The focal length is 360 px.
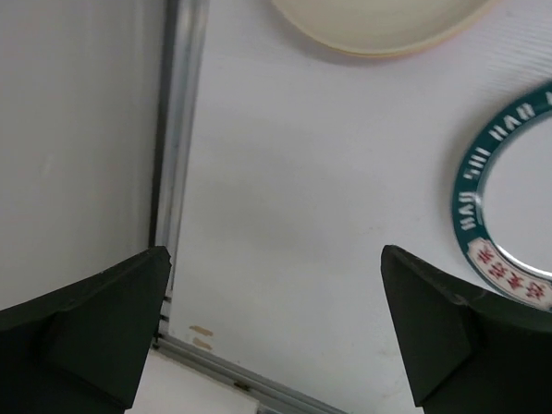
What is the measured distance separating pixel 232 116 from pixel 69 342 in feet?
0.965

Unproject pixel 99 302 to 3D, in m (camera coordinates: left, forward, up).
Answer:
(0.046, 0.095, -0.025)

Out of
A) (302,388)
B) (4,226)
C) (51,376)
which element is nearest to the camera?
(51,376)

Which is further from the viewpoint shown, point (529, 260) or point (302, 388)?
point (302, 388)

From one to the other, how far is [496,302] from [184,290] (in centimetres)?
38.4

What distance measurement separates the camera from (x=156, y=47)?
403mm

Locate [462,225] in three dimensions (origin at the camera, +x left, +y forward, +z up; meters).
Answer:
(-0.149, 0.282, -0.014)

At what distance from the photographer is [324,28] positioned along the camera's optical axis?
0.902ft

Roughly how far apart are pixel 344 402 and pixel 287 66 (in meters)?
0.346

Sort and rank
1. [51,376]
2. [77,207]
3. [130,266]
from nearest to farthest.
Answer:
[51,376] < [130,266] < [77,207]

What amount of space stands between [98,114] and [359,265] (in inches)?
11.70

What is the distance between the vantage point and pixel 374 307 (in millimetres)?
344

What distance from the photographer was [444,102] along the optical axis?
284 mm

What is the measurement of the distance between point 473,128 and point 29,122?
1.179ft

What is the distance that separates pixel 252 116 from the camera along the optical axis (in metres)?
0.344

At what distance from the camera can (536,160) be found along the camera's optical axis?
266mm

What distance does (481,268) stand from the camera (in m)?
0.283

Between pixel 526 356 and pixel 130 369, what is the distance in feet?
0.350

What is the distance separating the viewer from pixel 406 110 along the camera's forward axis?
29.5 centimetres

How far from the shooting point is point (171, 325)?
0.446 metres

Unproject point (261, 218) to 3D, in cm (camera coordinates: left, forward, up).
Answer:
(1.5, 36.6, -1.2)

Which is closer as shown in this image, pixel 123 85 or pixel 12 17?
pixel 12 17

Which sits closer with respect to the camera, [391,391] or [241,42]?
[241,42]
